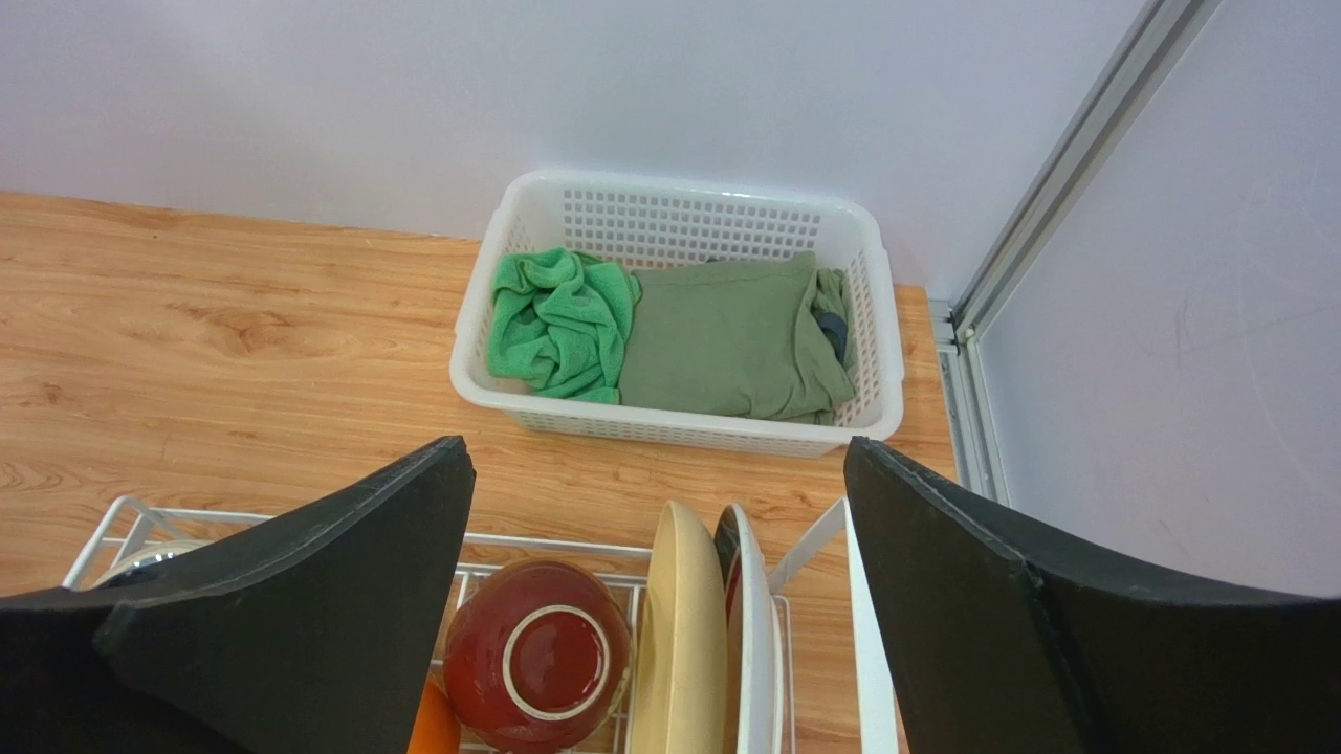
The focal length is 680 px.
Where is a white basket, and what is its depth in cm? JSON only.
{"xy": [640, 221], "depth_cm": 66.1}
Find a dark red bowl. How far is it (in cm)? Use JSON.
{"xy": [537, 635], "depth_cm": 37.1}
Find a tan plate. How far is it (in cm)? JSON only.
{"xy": [682, 631], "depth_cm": 28.8}
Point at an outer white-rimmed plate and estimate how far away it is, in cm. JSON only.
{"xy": [751, 635], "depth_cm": 26.2}
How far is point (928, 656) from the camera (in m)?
0.10
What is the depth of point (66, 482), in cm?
55.2
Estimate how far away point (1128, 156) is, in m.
0.52
